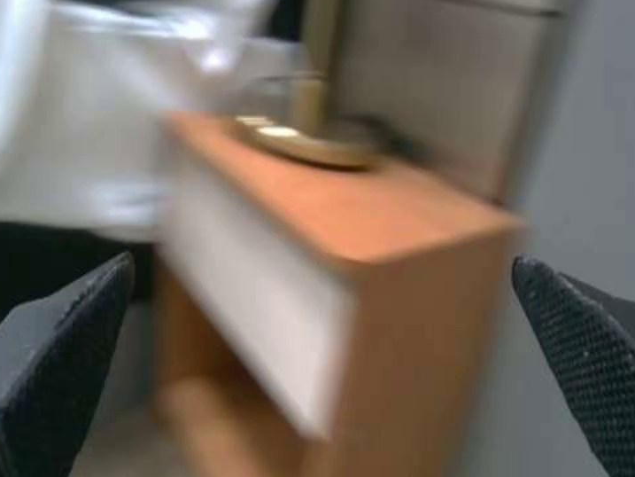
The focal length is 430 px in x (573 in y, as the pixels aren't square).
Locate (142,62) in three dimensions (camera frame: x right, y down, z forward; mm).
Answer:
(-229, -172, 550)

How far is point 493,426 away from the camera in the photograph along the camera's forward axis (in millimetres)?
613

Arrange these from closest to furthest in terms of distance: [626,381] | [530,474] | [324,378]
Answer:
[626,381] → [324,378] → [530,474]

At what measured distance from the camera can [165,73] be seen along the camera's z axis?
57.4cm

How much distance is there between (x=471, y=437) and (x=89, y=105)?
62.5 cm

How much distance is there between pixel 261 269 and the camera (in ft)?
1.544

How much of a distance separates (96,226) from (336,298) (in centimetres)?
36.6

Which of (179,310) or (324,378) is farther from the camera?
(179,310)

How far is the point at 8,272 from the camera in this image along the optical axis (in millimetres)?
530

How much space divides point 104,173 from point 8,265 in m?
0.151

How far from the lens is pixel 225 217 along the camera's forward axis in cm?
51.1

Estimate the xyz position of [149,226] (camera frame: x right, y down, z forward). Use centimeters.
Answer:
(-24.9, -1.3, 61.9)

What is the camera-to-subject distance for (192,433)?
663 millimetres

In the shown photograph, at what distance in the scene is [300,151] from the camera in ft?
1.730

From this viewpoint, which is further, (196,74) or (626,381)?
(196,74)

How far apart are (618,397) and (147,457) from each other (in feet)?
2.428

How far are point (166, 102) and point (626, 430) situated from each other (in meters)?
0.592

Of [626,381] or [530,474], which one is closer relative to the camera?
[626,381]

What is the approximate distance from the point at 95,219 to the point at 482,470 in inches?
23.96

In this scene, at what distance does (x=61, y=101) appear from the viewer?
0.494 meters

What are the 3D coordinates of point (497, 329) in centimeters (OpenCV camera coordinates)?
(24.3, 9.3, 59.8)

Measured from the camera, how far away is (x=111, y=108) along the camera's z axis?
0.539 meters

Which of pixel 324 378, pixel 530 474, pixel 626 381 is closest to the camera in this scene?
pixel 626 381
